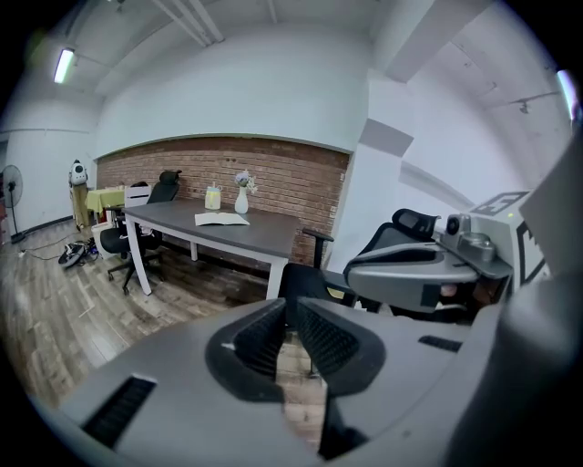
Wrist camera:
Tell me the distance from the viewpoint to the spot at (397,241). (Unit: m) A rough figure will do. ~0.79 metres
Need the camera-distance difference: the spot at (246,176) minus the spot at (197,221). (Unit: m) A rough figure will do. ~0.25 metres
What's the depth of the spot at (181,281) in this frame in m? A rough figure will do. ~1.12 metres
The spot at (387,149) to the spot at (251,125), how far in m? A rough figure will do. ~1.16 metres
